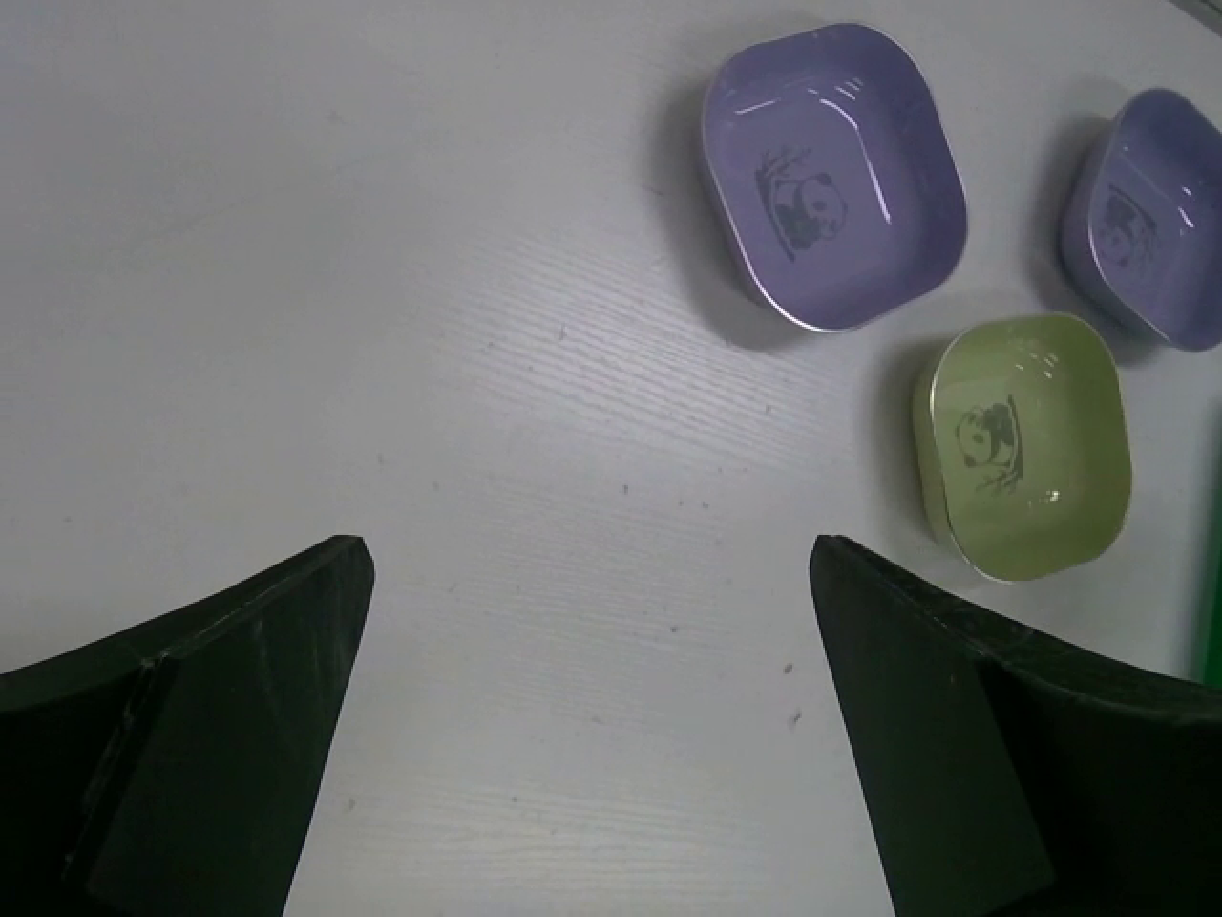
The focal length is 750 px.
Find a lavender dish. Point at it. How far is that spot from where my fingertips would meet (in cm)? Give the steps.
Where the fingertips would meet: pixel (586, 551), depth: about 14.9 cm
Lavender dish: pixel (829, 163), depth: about 39.9 cm
Forward = object depth - fingertip depth = 39.9 - 14.9 = 25.0 cm
Right of the fingertips: about 12.0 cm
Down from the fingertips: about -18.0 cm
Distance = sqrt(forward^2 + right^2 + down^2) = sqrt(25.0^2 + 12.0^2 + (-18.0)^2) = 33.1 cm
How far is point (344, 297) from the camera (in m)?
0.317
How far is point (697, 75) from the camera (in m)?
0.376
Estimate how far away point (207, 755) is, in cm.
9.1
